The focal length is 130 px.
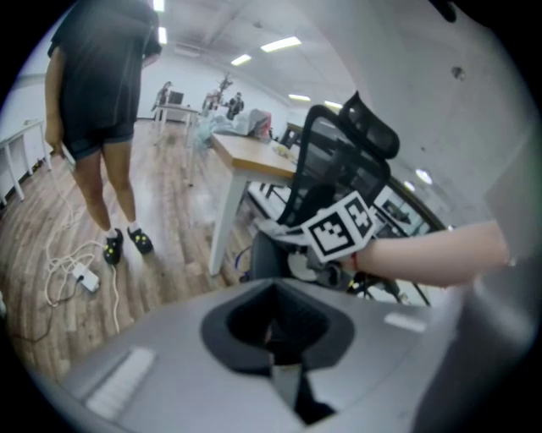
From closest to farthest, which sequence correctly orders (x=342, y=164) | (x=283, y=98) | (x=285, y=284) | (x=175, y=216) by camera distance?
(x=285, y=284) < (x=342, y=164) < (x=175, y=216) < (x=283, y=98)

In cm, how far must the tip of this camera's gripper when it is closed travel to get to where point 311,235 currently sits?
9.0

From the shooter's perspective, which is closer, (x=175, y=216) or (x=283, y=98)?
(x=175, y=216)

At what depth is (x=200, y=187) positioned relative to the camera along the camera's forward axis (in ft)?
4.564

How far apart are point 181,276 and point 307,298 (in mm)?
868

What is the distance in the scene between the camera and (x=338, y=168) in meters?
0.443

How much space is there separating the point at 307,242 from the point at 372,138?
1.851 feet

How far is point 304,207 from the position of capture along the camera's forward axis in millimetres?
479

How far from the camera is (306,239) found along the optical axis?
0.727 ft

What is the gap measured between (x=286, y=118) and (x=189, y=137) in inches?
158.71

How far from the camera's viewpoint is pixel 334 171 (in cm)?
44.3

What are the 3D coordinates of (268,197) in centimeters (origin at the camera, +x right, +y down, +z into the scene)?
(-3.7, -25.0, 162.4)

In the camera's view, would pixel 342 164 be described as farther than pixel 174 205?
No

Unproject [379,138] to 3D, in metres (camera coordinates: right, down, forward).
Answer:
(0.475, -0.347, 0.406)

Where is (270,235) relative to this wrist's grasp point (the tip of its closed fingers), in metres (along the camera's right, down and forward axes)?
(-0.011, -0.007, 0.204)

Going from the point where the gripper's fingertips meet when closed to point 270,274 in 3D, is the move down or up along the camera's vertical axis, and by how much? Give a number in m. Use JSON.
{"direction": "down", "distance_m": 0.062}

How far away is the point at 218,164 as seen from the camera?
209.6 centimetres

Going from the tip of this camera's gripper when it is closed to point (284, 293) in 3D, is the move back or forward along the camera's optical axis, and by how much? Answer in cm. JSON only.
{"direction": "back", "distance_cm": 2.1}

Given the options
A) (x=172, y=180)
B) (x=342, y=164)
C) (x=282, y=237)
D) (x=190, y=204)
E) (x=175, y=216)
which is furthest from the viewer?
(x=172, y=180)

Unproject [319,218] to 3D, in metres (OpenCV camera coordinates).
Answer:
(0.065, 0.002, 0.167)

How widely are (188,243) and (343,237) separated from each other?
0.996 meters

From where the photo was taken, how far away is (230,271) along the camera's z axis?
823 mm

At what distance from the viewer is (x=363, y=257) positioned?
16.8 centimetres

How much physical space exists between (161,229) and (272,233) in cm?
97.1

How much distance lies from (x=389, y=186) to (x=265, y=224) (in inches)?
35.74

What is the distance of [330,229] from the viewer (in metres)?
0.160

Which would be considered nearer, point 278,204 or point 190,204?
point 190,204
